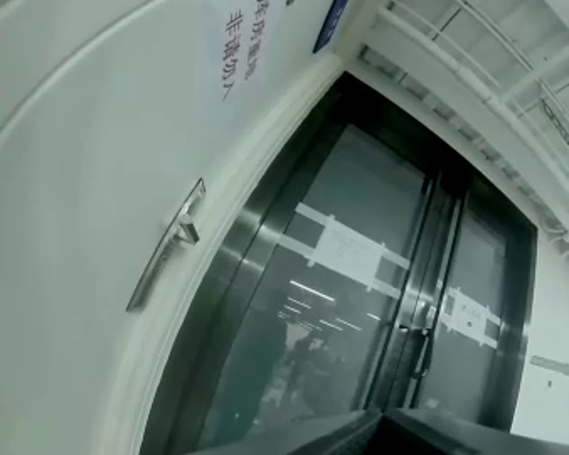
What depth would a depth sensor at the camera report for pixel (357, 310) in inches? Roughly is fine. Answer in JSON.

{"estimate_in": 40}

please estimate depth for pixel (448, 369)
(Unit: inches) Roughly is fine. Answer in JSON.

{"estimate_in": 38}

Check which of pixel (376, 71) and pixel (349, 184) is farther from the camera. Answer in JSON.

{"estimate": "pixel (376, 71)"}

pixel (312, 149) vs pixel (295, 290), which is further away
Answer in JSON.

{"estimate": "pixel (312, 149)"}

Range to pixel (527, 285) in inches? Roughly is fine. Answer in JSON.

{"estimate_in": 44}

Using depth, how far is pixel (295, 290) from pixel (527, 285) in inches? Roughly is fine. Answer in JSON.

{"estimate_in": 60}

